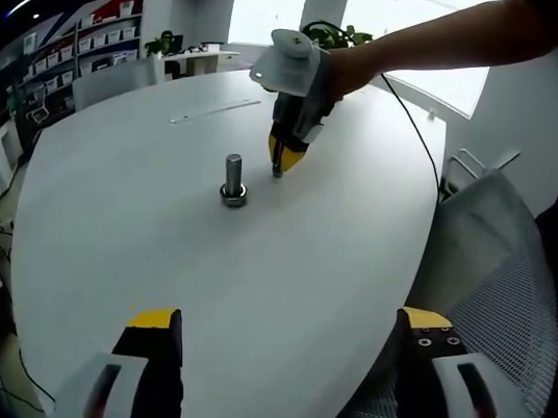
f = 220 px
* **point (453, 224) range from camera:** 12 inches
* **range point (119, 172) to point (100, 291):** 9 inches
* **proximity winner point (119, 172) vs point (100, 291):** Point (100, 291)
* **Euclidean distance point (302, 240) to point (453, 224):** 11 inches
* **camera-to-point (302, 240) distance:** 10 inches
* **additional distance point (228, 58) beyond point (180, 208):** 100 inches
